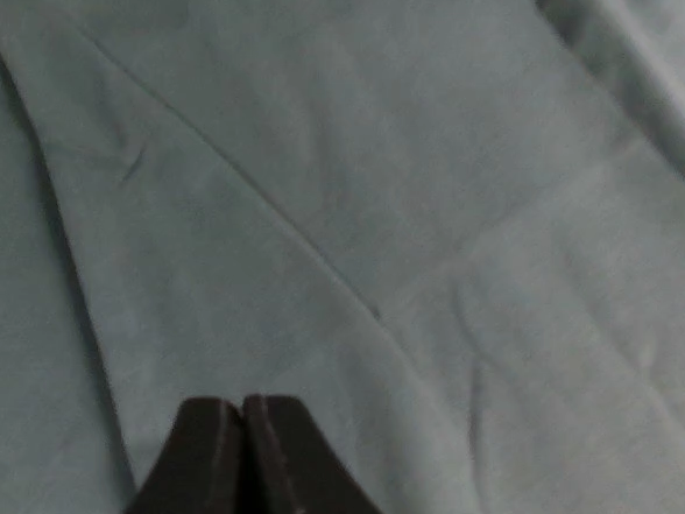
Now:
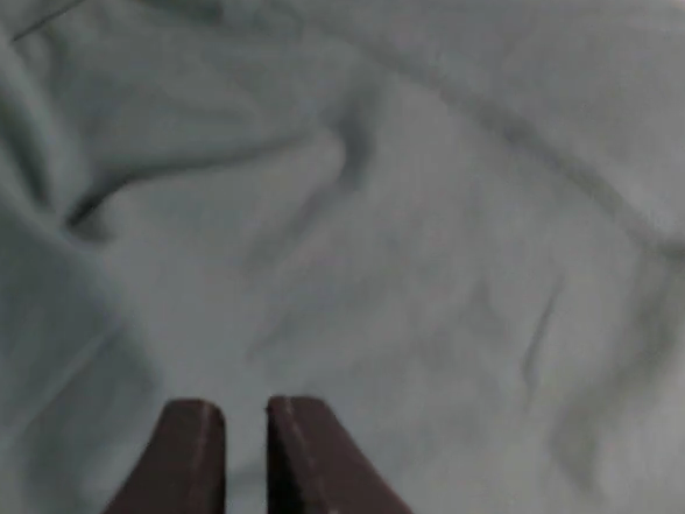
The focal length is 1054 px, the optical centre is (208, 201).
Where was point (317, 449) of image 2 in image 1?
on the gripper
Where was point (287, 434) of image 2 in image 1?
on the gripper
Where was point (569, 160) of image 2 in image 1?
out of view
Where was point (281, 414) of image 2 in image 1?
on the gripper
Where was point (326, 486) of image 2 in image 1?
on the gripper
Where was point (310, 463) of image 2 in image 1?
on the gripper
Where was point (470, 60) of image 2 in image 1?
out of view
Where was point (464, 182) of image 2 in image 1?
out of view
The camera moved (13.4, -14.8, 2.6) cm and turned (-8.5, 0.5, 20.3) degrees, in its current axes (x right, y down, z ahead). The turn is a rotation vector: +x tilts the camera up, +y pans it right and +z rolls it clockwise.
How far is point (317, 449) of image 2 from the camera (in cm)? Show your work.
Match in image 1: it moves with the camera, so can't triangulate
Depth by eye ≈ 10.0 cm
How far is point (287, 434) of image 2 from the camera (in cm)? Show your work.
Match in image 1: it moves with the camera, so can't triangulate
Depth by eye ≈ 10.3 cm
